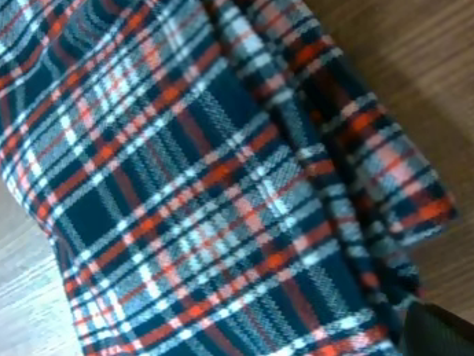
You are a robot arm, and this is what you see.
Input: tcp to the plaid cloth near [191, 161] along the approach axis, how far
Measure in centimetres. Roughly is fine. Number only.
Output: 8
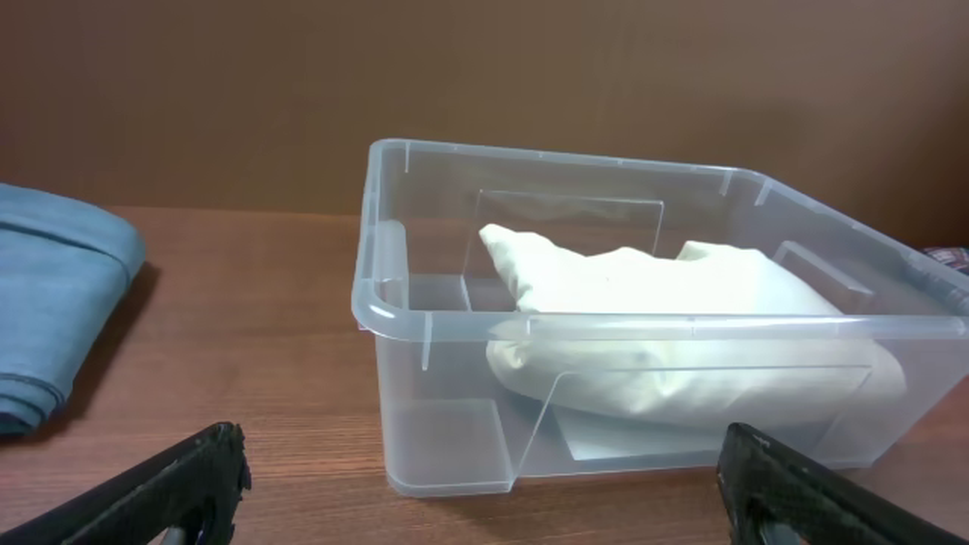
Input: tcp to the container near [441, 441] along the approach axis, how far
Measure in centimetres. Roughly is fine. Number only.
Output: 12
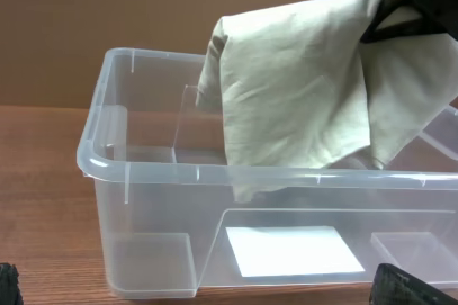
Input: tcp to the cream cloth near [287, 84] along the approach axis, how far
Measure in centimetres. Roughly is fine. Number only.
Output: 27
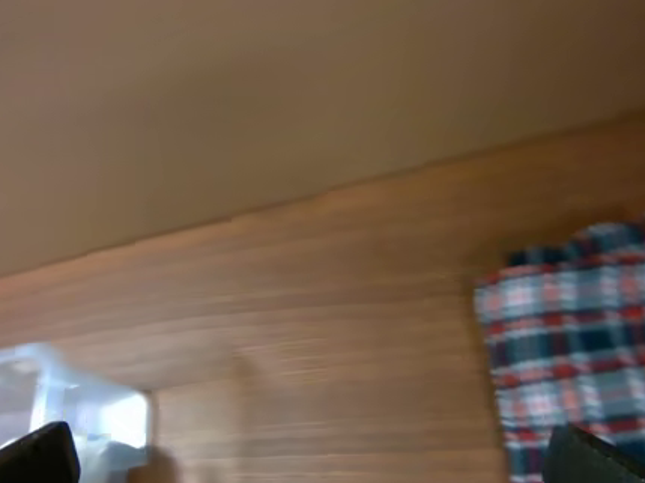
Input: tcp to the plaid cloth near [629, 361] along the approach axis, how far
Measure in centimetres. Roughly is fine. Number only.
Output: 18
